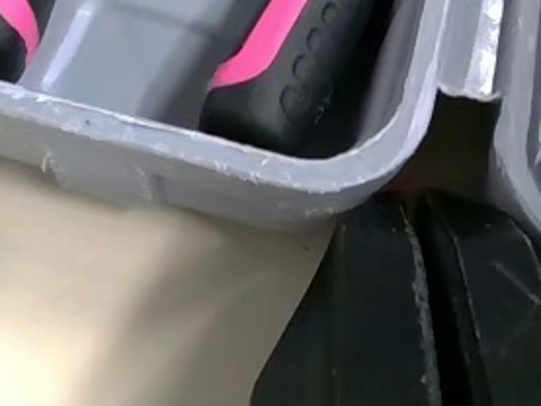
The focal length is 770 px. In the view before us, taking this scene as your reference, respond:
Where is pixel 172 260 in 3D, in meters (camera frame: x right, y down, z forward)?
(-0.012, 0.007, 0.095)

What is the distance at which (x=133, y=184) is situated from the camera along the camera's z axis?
8.8 centimetres

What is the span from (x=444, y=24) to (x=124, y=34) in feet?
0.138

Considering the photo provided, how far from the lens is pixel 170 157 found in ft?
0.257

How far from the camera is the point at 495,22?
0.292 ft

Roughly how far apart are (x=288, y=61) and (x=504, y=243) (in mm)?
31

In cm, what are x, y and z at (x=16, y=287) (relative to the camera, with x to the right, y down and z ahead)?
(-2.9, 1.0, 9.3)

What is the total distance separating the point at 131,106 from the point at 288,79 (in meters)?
0.023

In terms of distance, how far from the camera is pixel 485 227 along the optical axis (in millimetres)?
80

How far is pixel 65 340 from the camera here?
91 millimetres

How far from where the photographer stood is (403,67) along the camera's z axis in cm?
8.5

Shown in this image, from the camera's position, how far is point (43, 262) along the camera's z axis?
0.310 ft

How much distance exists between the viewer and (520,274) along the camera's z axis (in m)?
0.074

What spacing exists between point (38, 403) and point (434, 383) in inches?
1.88

